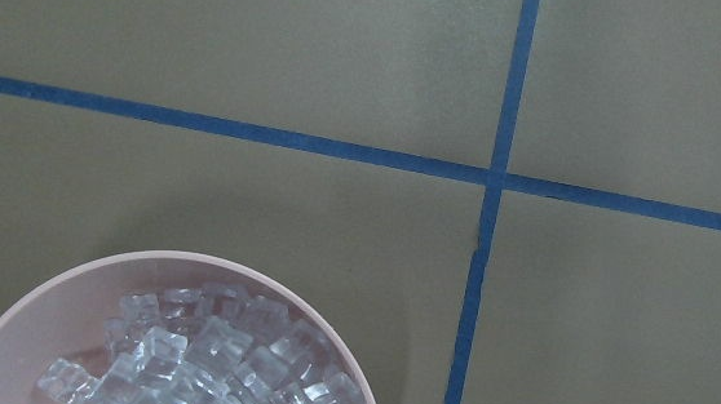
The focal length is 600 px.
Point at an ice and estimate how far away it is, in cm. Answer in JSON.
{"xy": [67, 381], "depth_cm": 30.9}
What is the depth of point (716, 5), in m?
0.360
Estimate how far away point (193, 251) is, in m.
0.359
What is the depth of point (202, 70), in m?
0.362
